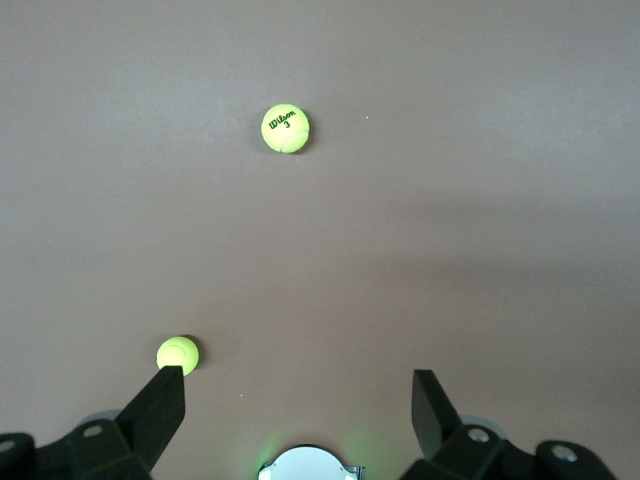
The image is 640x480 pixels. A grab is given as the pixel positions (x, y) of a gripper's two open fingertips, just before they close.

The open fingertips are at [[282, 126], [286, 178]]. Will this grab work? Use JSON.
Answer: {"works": false, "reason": "finger_hits_object"}

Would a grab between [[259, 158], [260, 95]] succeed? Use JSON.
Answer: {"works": false, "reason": "slips"}

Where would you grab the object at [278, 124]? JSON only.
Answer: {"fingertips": [[274, 156], [298, 100]]}

